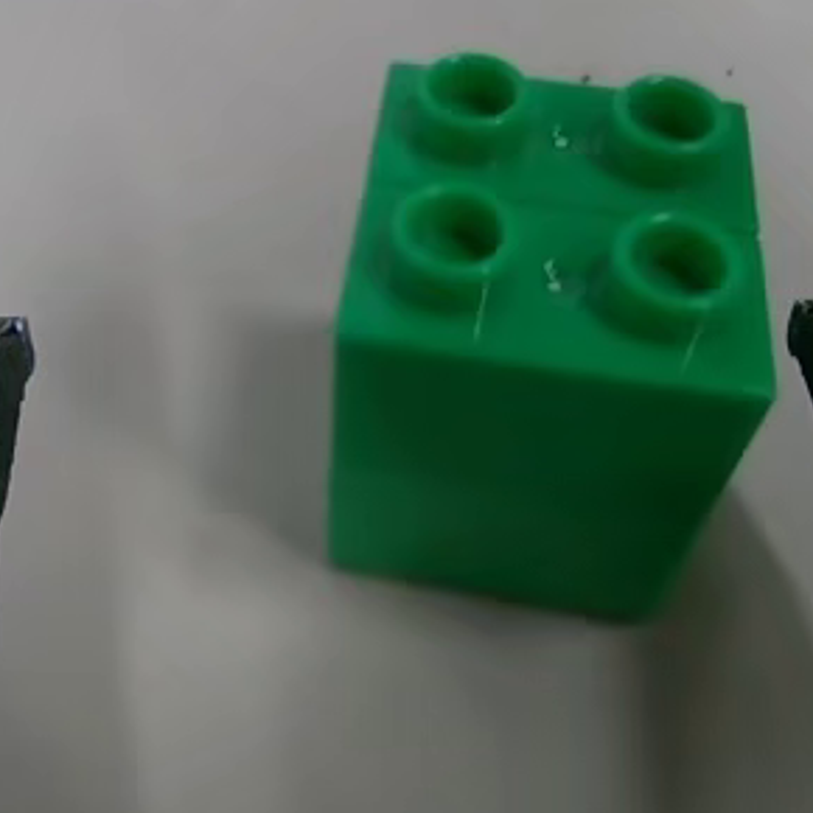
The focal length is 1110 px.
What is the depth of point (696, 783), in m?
0.104
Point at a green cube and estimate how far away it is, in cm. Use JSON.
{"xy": [556, 385], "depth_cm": 9.0}
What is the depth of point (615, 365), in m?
0.088
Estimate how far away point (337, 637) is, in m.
0.114
